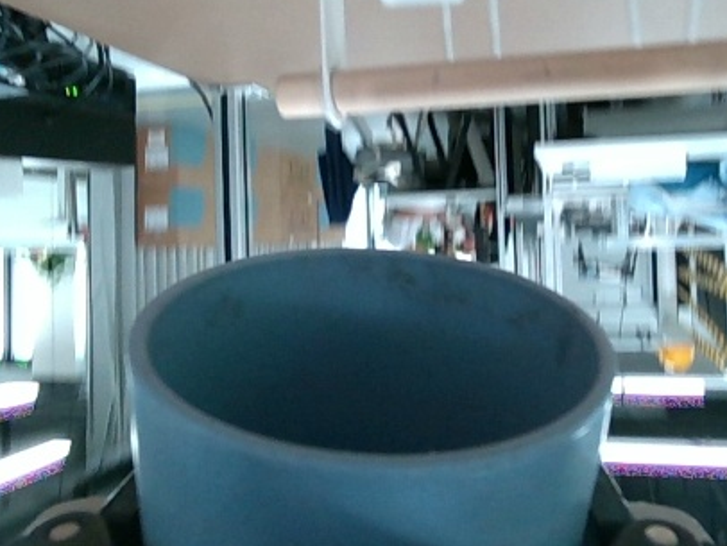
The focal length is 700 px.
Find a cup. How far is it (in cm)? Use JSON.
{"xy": [369, 426], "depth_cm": 15.1}
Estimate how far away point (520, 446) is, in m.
0.083
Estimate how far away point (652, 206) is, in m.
2.251
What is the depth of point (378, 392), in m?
0.149
